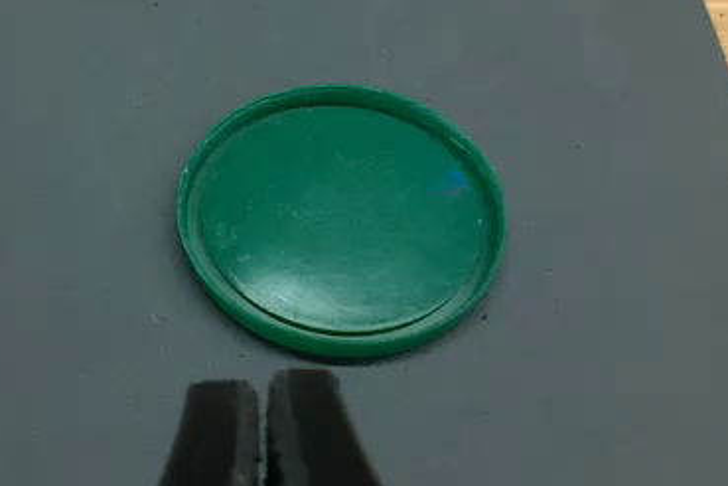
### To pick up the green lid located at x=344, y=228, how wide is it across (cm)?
8.4 centimetres

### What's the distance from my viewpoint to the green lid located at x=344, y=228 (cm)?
31.2 centimetres

